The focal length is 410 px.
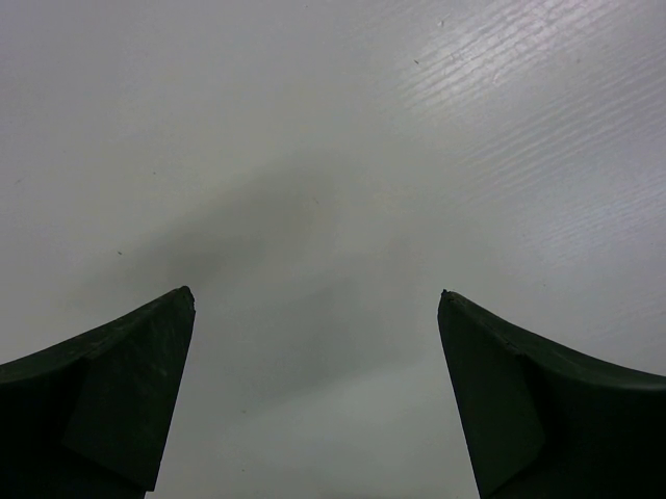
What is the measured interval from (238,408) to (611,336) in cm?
23.9

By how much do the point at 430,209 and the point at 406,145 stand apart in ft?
0.125

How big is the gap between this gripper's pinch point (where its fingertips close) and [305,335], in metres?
0.115

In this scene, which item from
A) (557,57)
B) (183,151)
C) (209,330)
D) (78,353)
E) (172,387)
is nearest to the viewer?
(78,353)

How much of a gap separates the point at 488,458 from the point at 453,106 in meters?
0.172

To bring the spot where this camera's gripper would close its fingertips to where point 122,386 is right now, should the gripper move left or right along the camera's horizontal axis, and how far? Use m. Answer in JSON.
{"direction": "left", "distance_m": 0.045}

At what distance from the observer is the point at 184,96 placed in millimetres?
226

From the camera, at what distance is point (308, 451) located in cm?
28.3

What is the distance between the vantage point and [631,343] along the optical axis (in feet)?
0.781

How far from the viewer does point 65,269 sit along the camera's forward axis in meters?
0.257

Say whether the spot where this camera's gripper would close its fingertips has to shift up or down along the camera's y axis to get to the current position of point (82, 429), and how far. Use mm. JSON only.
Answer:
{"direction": "down", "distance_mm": 18}

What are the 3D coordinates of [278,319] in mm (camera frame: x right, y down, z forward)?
(-37, 44, 257)

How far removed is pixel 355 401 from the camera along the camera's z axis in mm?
268

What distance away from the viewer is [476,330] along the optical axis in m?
0.110

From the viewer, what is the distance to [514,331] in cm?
10.3

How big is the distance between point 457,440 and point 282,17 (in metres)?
0.276

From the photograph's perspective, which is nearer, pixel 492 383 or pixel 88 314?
pixel 492 383

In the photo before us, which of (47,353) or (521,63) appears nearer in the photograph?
(47,353)

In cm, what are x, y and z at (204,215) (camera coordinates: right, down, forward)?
(-7.9, -2.0, 24.3)

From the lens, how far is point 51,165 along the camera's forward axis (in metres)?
0.244

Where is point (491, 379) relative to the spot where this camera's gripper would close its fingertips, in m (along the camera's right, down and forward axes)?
(0.045, 0.013, -0.050)

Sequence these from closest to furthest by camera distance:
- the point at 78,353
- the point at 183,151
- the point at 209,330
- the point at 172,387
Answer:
the point at 78,353 < the point at 172,387 < the point at 183,151 < the point at 209,330

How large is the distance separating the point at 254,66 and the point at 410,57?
0.083 m

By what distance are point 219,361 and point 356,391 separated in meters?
0.092

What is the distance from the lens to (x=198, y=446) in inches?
11.37

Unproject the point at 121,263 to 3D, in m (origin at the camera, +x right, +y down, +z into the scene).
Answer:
(-0.134, 0.008, 0.252)

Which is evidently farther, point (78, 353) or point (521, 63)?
point (521, 63)
